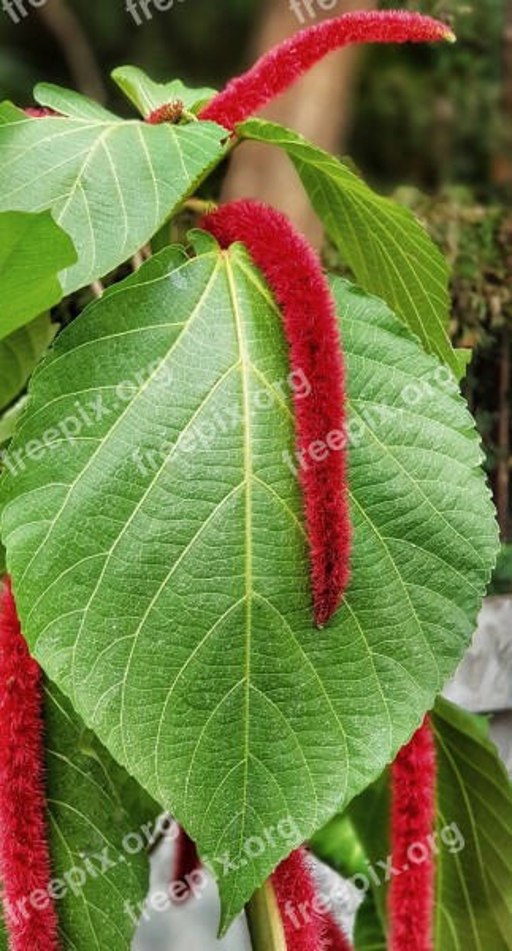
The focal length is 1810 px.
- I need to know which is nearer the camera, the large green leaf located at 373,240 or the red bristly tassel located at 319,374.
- the red bristly tassel
